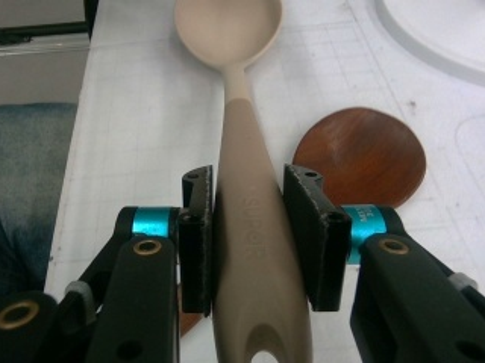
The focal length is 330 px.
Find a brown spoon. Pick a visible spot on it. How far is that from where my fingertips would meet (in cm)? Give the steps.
Where the fingertips would meet: pixel (241, 200), depth ≈ 11.2 cm
Brown spoon: pixel (361, 147), depth ≈ 22.0 cm
Forward = object depth - fingertip depth = 22.0 - 11.2 = 10.8 cm
Right of the fingertips ≈ 8.9 cm
Down from the fingertips ≈ -2.9 cm
Total distance = sqrt(forward^2 + right^2 + down^2) = sqrt(10.8^2 + 8.9^2 + (-2.9)^2) = 14.3 cm
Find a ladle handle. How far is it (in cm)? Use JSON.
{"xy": [261, 309], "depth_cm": 7.0}
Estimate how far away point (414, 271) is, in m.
0.06
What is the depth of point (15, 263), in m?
0.32
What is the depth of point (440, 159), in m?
0.22
